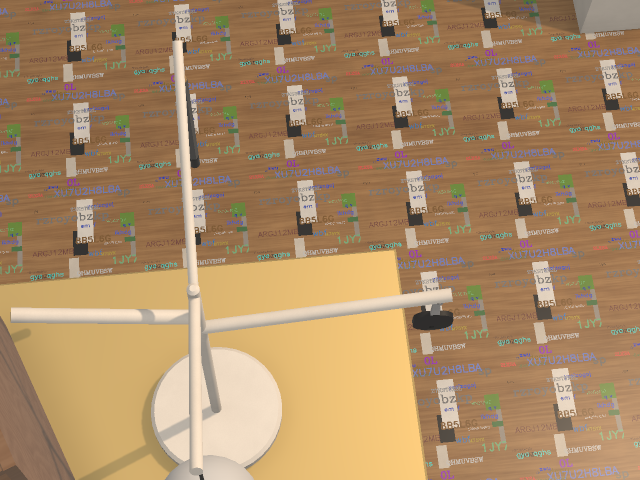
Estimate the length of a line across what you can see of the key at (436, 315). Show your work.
True size ≈ 2.7 cm
Edge pixels: (413, 318), (452, 314)
Size in the image = √((452 - 413)² + (318 - 314)²) = 39 px
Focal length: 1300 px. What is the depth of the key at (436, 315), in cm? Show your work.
Distance = focal length × true size / size in the image = 1300 × 2.7 / 39 = 90.0 cm
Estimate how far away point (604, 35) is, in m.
2.201
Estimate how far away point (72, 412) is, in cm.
105.4
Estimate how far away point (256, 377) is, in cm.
105.4
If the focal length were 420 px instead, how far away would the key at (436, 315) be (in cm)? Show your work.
Distance = focal length × true size / size in the image = 420 × 2.7 / 39 = 29.1 cm
